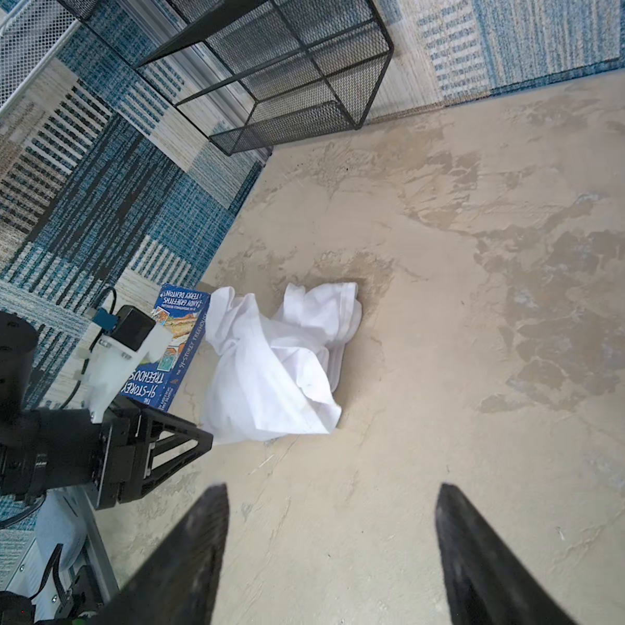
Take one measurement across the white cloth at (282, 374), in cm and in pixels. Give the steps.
Actual span: about 15.1 cm
Endpoints: (280, 307), (284, 435)
Apparent span = sqrt((284 - 280)^2 + (435 - 307)^2) = 128 px
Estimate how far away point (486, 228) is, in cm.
35.6
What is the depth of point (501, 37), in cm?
40.1
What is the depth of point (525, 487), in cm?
24.6
